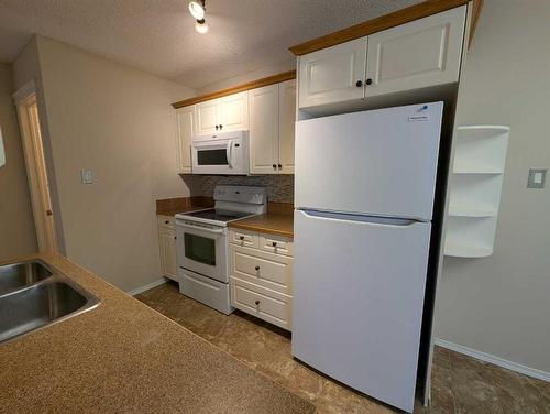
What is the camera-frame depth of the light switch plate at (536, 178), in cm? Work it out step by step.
Opposite edges: (536, 168), (536, 188)
Physical span across the line of sight ~ 12.7 cm
Span in the image = 188 - 168 = 20 px
Focal length ~ 240 px
Distance from the camera = focal length * physical span / span in the image = 240 * 12.7 / 20 = 152.4 cm
